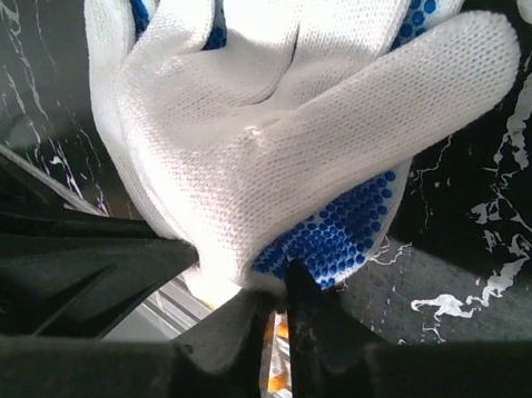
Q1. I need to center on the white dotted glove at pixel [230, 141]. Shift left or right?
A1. left

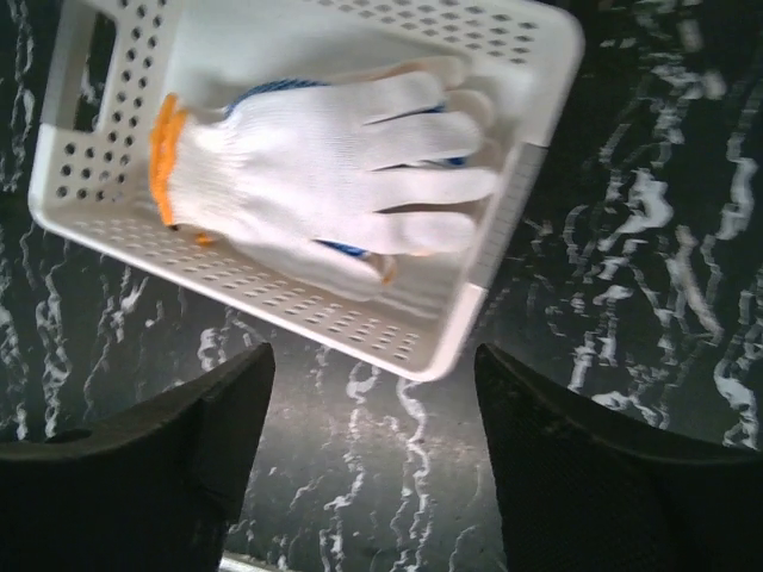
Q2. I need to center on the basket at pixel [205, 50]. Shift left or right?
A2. left

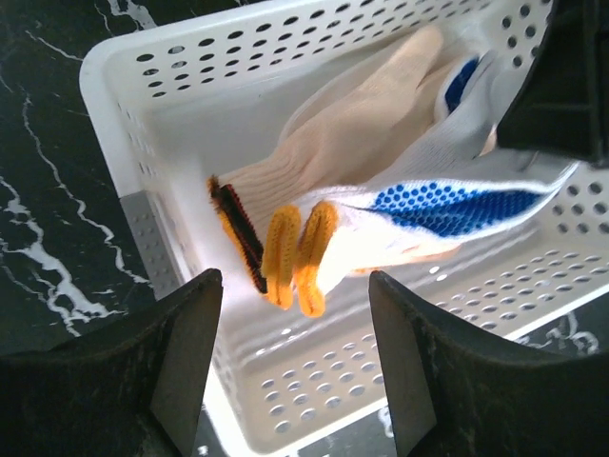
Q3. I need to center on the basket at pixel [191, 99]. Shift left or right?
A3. left

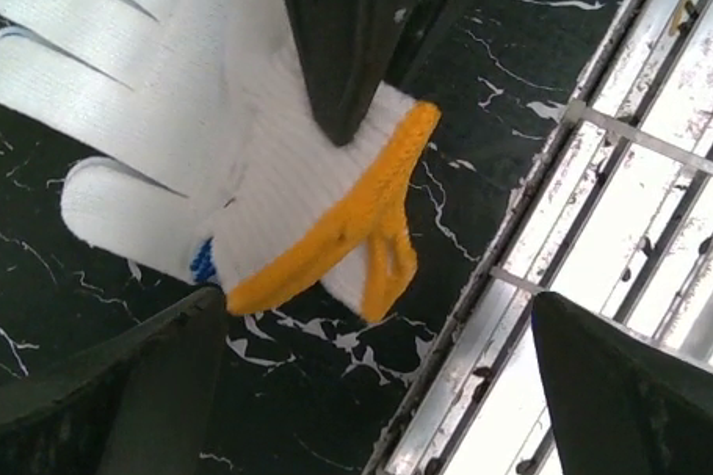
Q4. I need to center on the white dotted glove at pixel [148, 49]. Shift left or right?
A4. left

